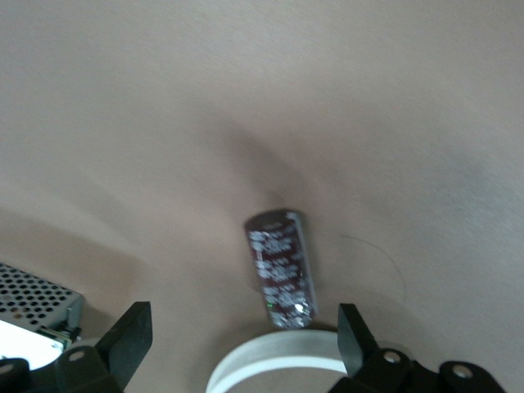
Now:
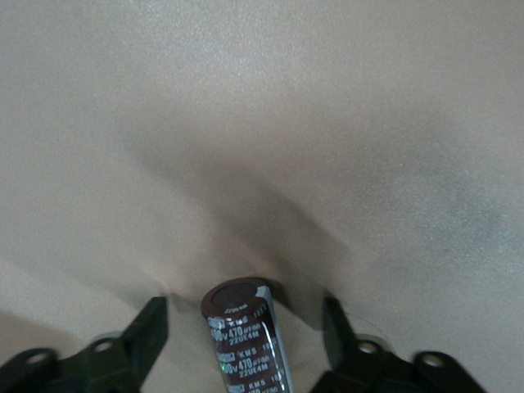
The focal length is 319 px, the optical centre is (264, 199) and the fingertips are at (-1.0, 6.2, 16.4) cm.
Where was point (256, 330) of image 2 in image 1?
[287, 244]
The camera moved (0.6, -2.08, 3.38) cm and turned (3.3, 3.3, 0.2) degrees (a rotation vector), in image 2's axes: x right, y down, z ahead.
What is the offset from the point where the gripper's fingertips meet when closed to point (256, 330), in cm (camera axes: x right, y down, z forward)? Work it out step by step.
In image 1: (287, 244)
Lens distortion: small
With the camera's turn undone = (287, 244) rotated by (-3.3, -3.3, -0.2) degrees = (269, 263)
Shift in y = 263 - 330 = -67 px
Pixels from centre = 263 - 199 = 64 px
Depth = (focal length * move down - pixels from centre * move ahead) / shift = (319 * (-2.08) - 64 * 3.38) / (-67) = (-663.52 - 216.32) / (-67) = -879.84 / (-67) = 13.1 cm
Right of the camera = (x - centre x) * depth / focal length = (256 - 264) * 13.1 / 319 = -0.3 cm
Down from the camera = (y - centre y) * depth / focal length = (330 - 199) * 13.1 / 319 = 5.4 cm
Offset = (right, down, depth) - fingertips = (-0.3, 5.4, 13.1) - (-1.0, 6.2, 16.4) = (0.7, -0.8, -3.3) cm
If I closed now, would that point be between the fingertips? maybe
